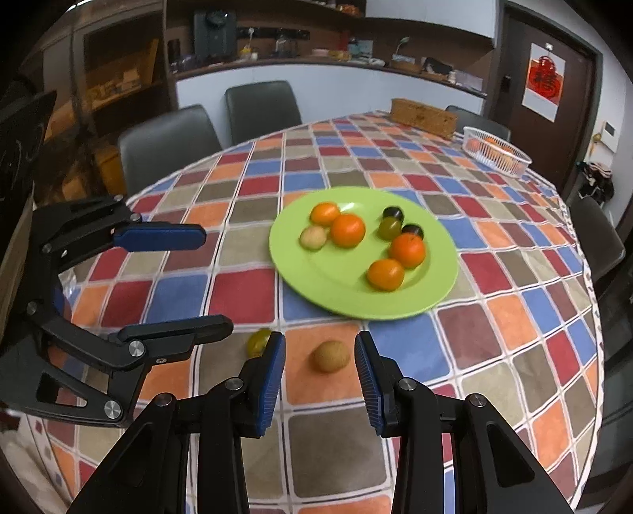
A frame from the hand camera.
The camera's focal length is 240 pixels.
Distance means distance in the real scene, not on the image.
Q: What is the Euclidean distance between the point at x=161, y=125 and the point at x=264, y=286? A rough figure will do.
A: 33 inches
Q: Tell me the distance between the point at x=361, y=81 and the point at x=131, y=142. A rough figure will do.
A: 63 inches
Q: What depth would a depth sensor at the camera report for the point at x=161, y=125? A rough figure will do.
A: 24 inches
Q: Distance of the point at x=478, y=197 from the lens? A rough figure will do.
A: 16 inches
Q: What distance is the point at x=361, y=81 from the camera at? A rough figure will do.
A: 55 inches
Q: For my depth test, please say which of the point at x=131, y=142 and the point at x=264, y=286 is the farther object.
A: the point at x=131, y=142
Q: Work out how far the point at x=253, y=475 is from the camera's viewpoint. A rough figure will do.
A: 5 inches
